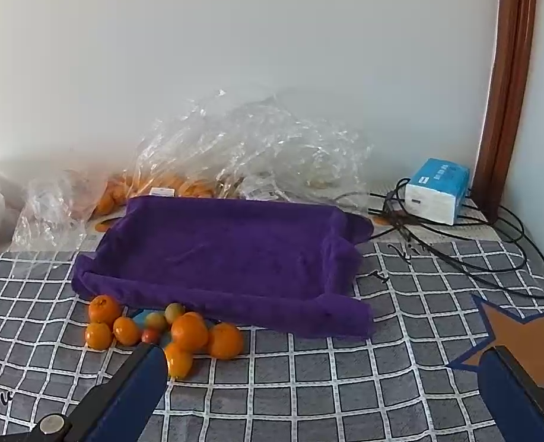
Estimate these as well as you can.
### What's the spatial distance between pixel x=47, y=28 and pixel x=178, y=156, in millimetres?
Roughly 410mm in a straight line.

### How far back from the lens is pixel x=477, y=146, in millimetres?
Close to 665mm.

### Pixel x=47, y=28 vs pixel x=169, y=398: how much deeper into the scene is the first, in millimetres?
My estimate is 236mm.

### How long would a straight line from pixel x=477, y=146 to pixel x=256, y=225 be, in millimetres?
Roughly 486mm in a straight line.

### How much larger is the depth of pixel x=311, y=127 than that of pixel x=73, y=302, in millimetres?
Roughly 152mm farther from the camera.

### distance from camera to pixel x=256, y=225, in millimetres?
Roughly 571mm.

### What's the camera's distance to pixel x=178, y=156, in millimetres?
I'd say 656mm.

### Report the point-to-point distance between pixel x=73, y=302 and pixel x=311, y=127. (Unit: millimetres)
~457mm

